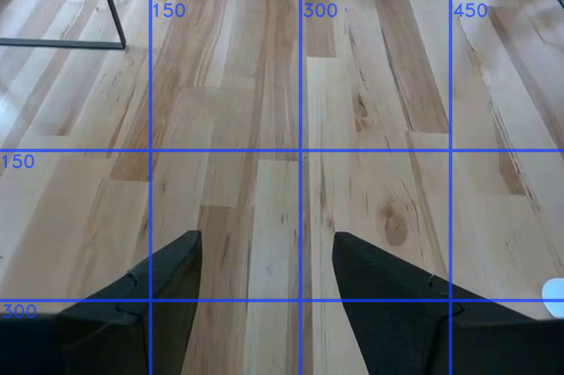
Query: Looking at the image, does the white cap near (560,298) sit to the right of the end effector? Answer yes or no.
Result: Yes
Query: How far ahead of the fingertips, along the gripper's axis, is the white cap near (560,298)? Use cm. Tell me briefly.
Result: It's 9.4 cm.
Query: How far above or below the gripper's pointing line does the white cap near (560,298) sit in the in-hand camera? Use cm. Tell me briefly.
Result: Offset is 9.2 cm down.
